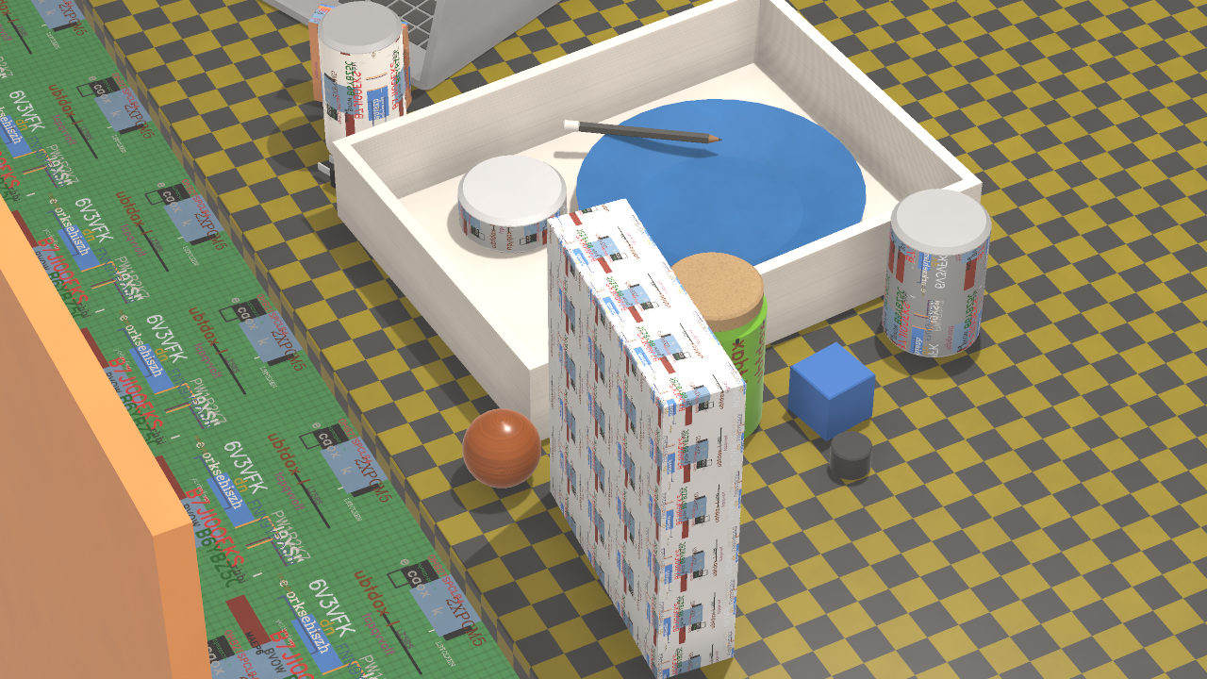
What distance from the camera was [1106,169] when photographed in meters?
2.528

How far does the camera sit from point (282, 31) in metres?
2.658

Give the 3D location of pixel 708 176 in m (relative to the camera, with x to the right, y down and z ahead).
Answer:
(0.084, -0.130, 2.509)

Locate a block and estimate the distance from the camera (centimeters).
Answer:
(831,391), 227.5 centimeters

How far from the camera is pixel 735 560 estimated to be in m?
2.080

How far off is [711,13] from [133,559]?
1.132 meters

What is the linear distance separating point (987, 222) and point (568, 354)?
14.68 inches

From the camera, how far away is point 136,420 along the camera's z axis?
3627mm

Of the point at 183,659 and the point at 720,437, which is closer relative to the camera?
the point at 183,659

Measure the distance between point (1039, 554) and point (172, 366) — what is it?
1.688m

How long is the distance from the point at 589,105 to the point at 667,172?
9.0cm

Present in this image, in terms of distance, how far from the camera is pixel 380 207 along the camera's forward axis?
2.392m

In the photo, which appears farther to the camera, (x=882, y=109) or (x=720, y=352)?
(x=882, y=109)

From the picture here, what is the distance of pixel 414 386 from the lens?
2342mm

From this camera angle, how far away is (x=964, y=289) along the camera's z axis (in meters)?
2.319

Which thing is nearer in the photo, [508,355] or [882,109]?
[508,355]

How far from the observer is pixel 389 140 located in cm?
245.0

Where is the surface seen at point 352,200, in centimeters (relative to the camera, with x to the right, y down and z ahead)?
(-19.5, -10.8, 244.2)
